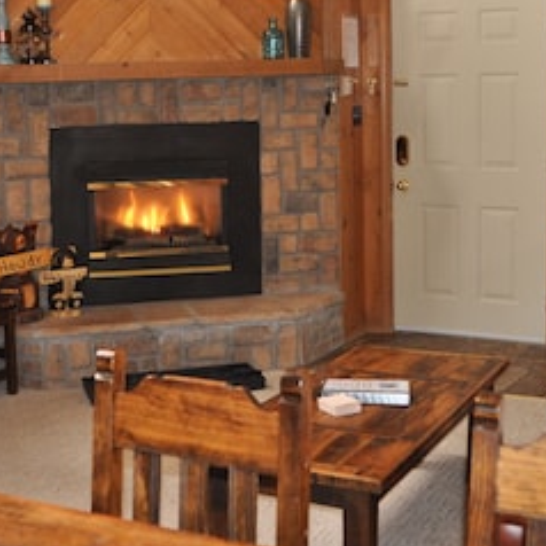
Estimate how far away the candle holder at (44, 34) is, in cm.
566.0
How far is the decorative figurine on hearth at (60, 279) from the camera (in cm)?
573.4
